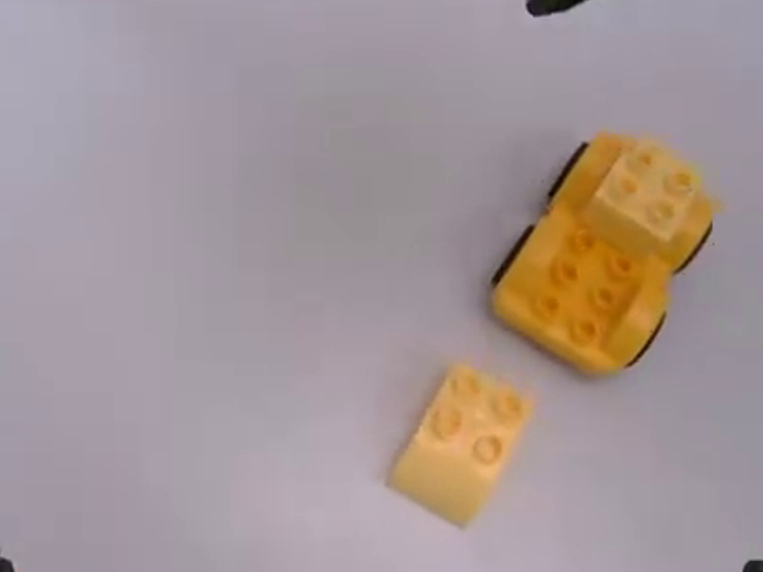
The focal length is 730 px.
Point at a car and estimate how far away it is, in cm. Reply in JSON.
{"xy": [601, 255], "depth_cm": 27.9}
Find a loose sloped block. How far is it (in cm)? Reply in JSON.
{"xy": [460, 442], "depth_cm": 24.5}
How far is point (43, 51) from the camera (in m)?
0.30
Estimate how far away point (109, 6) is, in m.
0.31
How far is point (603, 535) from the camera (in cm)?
26.2
